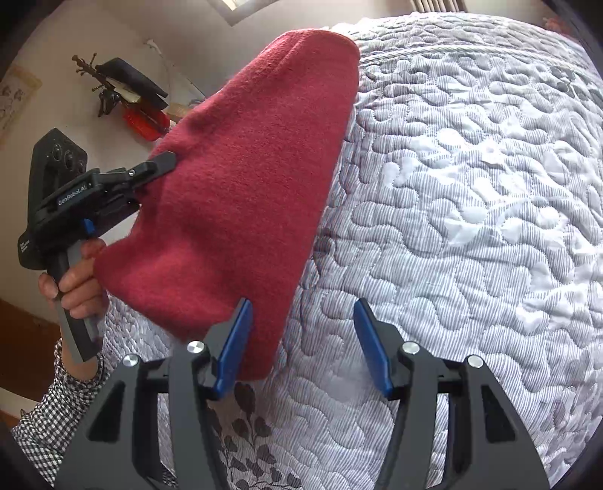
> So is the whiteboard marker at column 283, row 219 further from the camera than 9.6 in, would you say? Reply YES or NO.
no whiteboard marker visible
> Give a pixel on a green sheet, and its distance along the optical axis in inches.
not in frame
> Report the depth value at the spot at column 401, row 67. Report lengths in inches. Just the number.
6.9
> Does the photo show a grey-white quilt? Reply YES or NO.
YES
